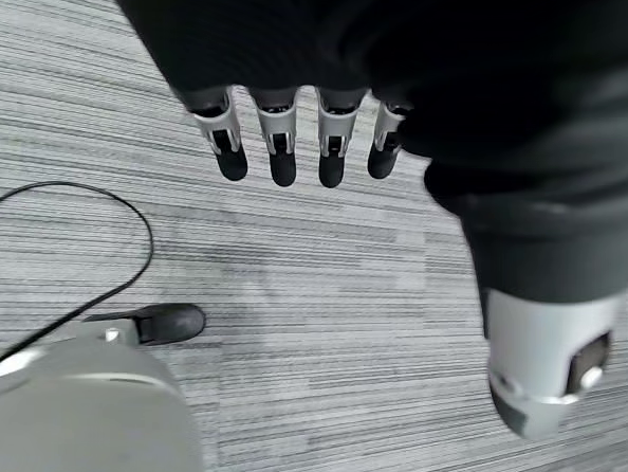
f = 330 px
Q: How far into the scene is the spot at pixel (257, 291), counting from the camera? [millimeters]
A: 648 mm
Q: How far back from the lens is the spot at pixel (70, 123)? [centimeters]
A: 57.4 cm
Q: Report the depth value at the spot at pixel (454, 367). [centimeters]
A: 79.8 cm
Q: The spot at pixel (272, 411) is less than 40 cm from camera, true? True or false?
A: false
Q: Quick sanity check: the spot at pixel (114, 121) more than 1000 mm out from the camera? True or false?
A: false
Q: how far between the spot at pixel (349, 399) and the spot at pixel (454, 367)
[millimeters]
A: 294 mm
